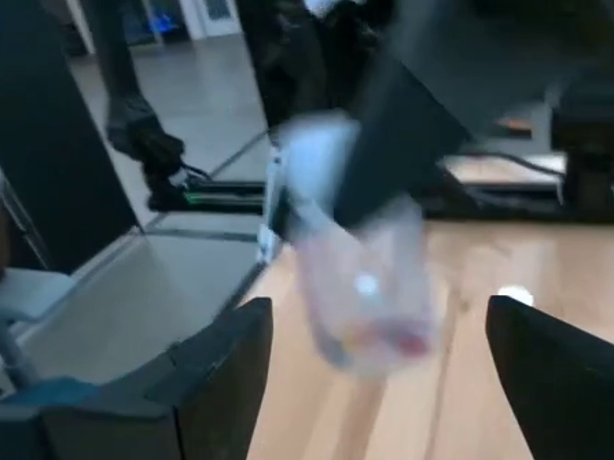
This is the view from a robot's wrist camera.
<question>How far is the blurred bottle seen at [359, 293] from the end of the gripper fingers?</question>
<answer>7 mm</answer>
